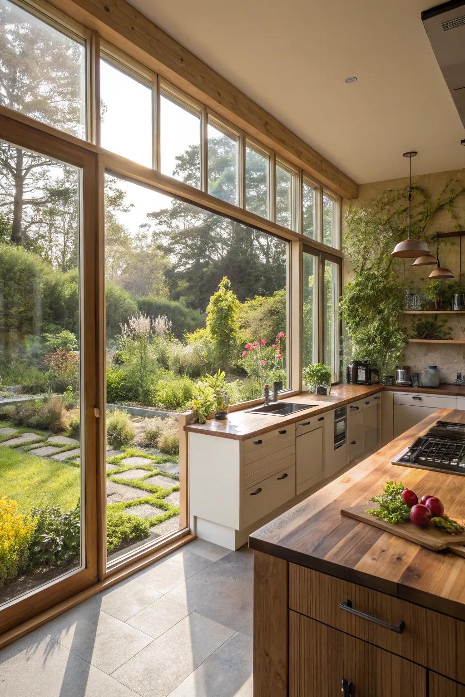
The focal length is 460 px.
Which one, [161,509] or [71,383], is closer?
[71,383]

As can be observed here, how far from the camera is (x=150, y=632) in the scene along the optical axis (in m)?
2.29

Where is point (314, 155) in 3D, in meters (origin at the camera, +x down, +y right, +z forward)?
(-2.05, 0.87, 4.88)

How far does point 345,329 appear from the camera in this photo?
623 cm

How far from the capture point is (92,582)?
266 cm

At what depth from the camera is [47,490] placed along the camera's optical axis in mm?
2410

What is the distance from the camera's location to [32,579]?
2342mm

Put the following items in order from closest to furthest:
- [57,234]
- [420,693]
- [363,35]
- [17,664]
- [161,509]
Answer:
1. [420,693]
2. [17,664]
3. [57,234]
4. [363,35]
5. [161,509]

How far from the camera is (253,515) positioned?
3207mm

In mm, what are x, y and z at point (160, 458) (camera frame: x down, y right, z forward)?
(895, -586, 3729)

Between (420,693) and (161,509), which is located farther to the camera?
(161,509)

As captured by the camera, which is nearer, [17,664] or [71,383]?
[17,664]

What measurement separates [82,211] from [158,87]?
1.17 m

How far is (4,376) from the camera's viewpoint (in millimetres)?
2199

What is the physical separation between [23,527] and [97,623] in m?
0.62

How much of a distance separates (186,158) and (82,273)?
137 centimetres

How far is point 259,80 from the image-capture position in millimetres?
3479

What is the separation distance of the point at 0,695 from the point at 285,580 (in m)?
1.43

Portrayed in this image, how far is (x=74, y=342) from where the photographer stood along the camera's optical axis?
8.44ft

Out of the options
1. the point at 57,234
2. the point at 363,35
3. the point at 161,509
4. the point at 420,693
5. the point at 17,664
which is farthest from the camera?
the point at 161,509

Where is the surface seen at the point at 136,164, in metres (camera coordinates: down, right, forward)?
(-1.15, -0.60, 2.88)

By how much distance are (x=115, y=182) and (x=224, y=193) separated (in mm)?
1142

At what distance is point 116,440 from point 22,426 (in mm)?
1034
